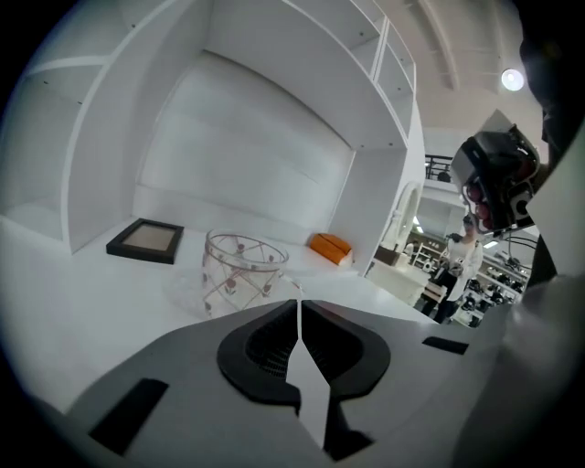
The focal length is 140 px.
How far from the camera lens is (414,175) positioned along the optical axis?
1.164 meters

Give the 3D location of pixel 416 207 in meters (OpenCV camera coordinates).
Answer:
(1.414, -0.317, 1.308)

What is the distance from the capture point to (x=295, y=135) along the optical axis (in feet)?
1.361

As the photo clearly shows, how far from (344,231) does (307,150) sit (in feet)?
1.147

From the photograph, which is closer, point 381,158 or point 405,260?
point 381,158

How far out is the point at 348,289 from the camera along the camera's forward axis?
0.335 metres

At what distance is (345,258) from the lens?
1.511 ft

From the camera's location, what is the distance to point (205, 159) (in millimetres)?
303

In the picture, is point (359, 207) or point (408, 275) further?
point (408, 275)

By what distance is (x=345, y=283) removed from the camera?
0.364 meters

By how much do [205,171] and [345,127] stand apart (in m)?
0.504

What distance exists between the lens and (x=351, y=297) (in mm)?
296

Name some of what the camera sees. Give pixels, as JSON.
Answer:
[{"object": "cup", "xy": [240, 271]}]

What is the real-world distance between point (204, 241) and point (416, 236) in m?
5.836

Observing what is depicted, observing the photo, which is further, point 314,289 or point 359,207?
point 359,207

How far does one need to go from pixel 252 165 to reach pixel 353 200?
409 mm

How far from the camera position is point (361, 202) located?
51.6 cm

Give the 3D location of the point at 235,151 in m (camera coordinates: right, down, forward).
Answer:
(-0.170, -0.234, 0.339)
